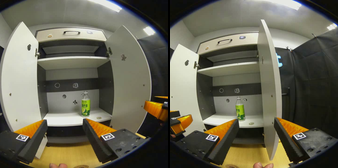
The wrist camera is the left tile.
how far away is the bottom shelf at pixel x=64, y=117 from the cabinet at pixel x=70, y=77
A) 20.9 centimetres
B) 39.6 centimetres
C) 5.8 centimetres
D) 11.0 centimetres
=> B)
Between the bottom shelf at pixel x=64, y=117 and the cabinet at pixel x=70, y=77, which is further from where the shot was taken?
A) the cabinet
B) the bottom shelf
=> A)
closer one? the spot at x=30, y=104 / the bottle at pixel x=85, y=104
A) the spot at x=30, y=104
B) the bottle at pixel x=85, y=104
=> A)
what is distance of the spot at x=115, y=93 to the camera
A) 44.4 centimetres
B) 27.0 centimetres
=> A)
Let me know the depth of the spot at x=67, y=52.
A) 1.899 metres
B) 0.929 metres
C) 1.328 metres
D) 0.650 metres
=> D)
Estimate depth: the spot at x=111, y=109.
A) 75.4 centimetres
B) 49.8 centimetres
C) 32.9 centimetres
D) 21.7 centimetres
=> B)
